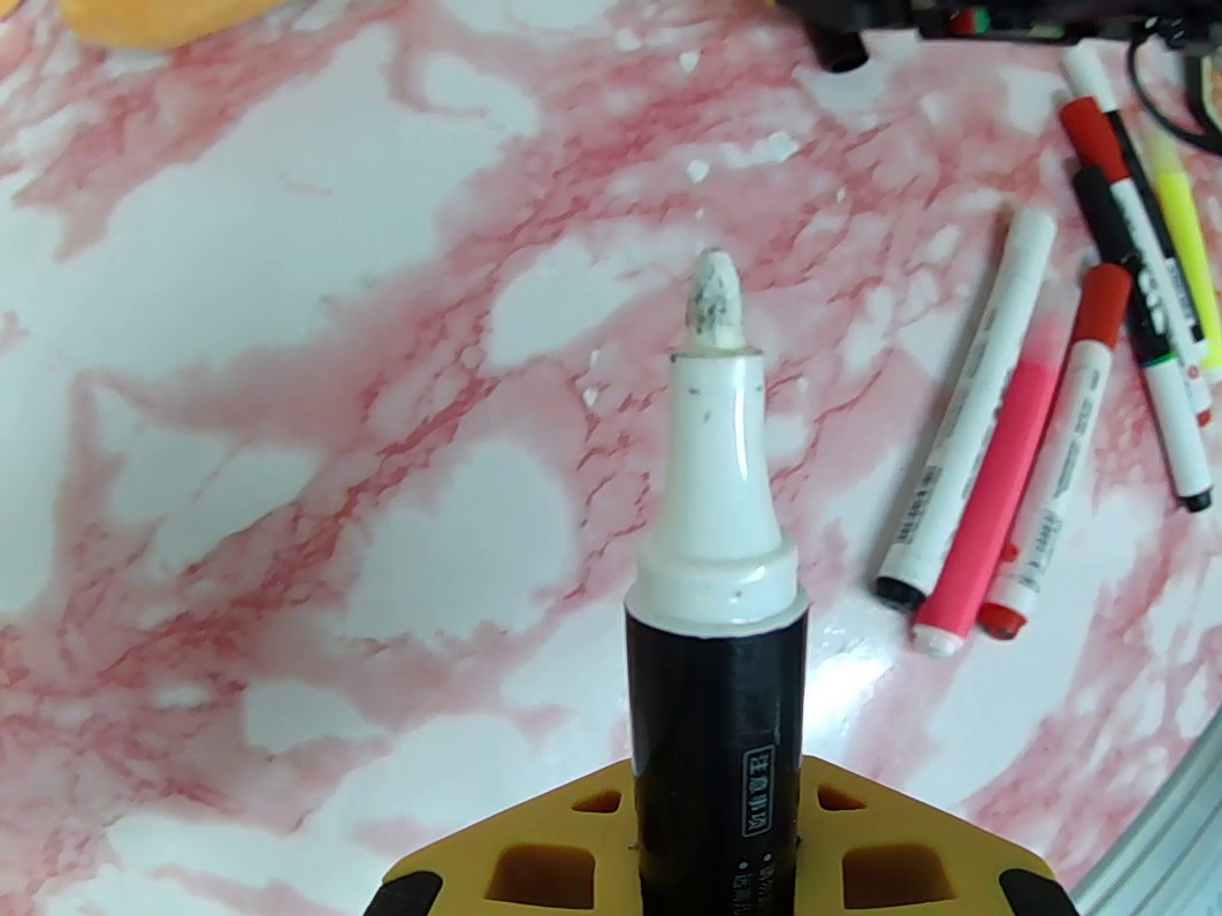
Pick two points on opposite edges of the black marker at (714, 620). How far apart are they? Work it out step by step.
Physical size ≈ 1.4 cm
Edges: (626, 620), (807, 620)
Size in the image = 807 - 626 = 181 px
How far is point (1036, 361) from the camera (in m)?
0.235
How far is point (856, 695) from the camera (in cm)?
19.9
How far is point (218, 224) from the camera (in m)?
0.151
